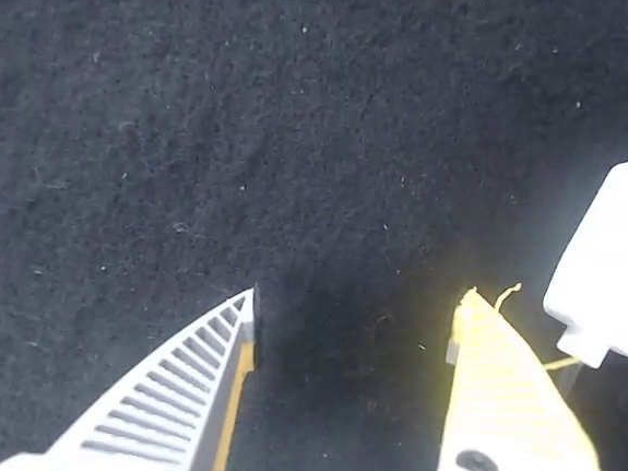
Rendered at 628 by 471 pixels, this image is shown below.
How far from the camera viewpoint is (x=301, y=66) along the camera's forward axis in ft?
0.459

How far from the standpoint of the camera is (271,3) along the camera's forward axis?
0.458ft

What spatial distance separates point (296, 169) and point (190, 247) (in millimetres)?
36

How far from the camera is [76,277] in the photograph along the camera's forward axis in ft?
0.442

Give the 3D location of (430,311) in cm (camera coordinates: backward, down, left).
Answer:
(-14.2, 2.2, -3.3)

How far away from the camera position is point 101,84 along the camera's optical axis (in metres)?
0.136

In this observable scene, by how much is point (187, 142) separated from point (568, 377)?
126 millimetres

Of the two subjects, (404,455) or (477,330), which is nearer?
(477,330)

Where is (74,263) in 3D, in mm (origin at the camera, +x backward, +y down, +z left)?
(-135, 8, 65)

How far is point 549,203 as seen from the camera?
0.475 ft

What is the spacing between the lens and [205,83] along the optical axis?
138mm

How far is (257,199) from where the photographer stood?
13.9 cm

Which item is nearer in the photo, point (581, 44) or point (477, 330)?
point (477, 330)

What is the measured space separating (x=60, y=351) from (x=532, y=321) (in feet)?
0.432

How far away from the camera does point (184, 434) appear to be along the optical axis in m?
0.081

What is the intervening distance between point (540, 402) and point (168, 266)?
0.313ft

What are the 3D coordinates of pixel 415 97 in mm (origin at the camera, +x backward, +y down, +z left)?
(-142, -39, -29)

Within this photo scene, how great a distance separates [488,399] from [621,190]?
0.241ft

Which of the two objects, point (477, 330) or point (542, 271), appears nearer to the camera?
point (477, 330)

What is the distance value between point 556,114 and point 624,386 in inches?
3.22

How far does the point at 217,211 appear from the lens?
0.138m
